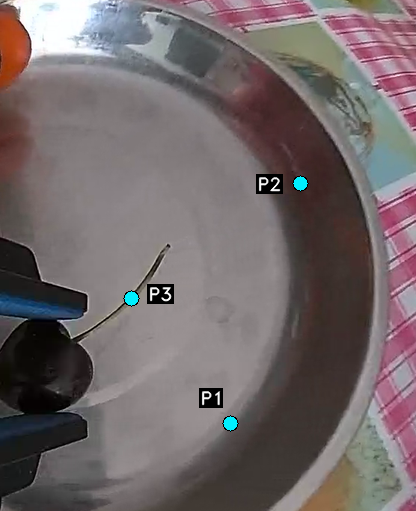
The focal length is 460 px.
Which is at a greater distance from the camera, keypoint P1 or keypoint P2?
keypoint P2
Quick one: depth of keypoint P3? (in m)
approximately 0.17 meters
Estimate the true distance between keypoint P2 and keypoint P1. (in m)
approximately 0.10 meters
